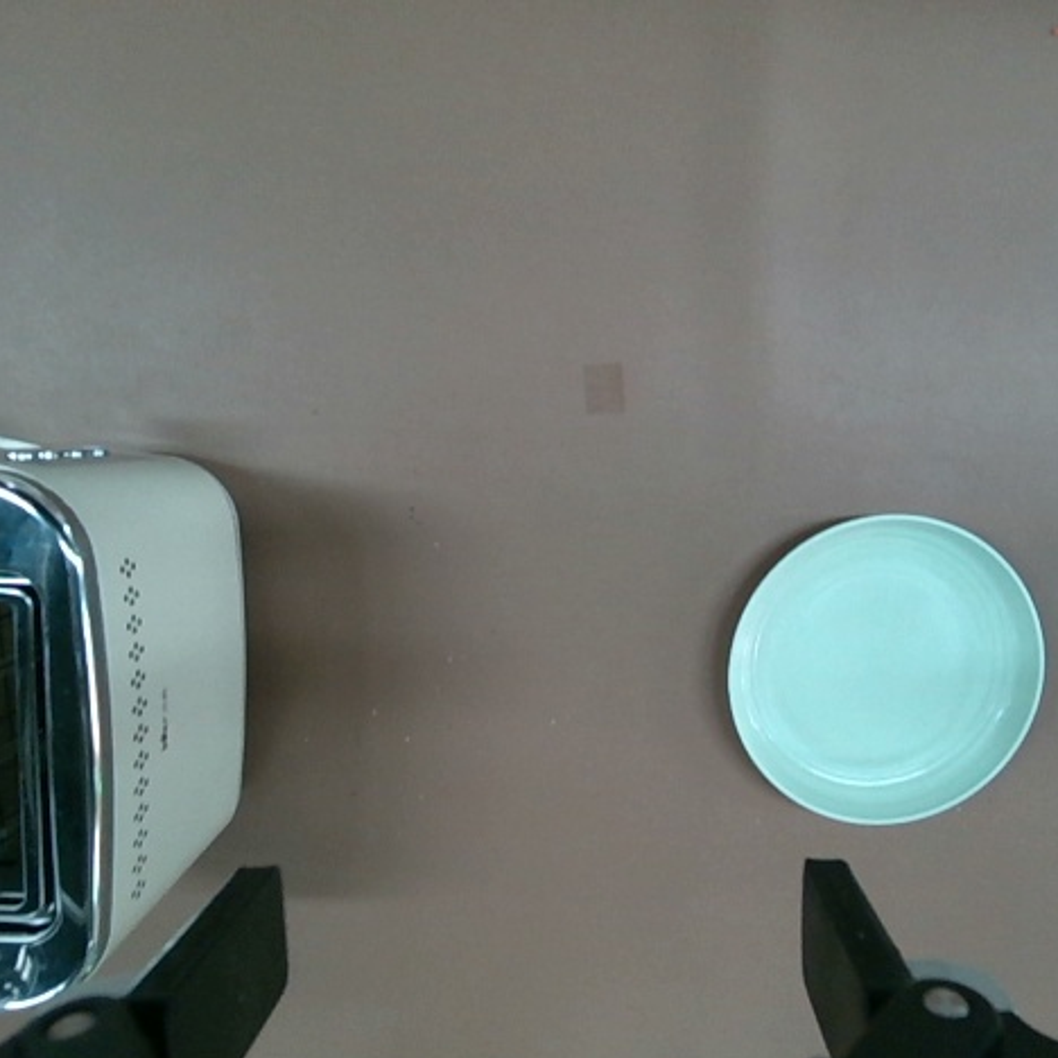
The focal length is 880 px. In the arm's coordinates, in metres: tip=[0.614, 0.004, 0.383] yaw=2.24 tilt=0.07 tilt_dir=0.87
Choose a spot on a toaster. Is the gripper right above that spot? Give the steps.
Toaster: at (62, 597)
Where the gripper would land: (579, 556)
Gap right in the picture ≈ -0.213 m
Gap up in the picture ≈ 0.016 m, ignoring height (the point only appears below the landing spot because of the viewpoint)
Picture right, in the arm's axes = (cos(yaw), sin(yaw)) = (cos(2.24), sin(2.24)) = (-0.620, 0.784)
Picture up, in the arm's axes = (-sin(yaw), cos(yaw)) = (-0.784, -0.620)
Move = gap right × picture right + gap up × picture up = -0.213 × (-0.620, 0.784) + 0.016 × (-0.784, -0.620) = (0.120, -0.177) m
Goal = tip + move = (0.614, 0.004) + (0.120, -0.177) = (0.734, -0.173) m
Length of the move = √(0.120² + (-0.177)²) = 0.214 m
Lined up (within 0.02 m)? 0.214 ≥ 0.02, so no
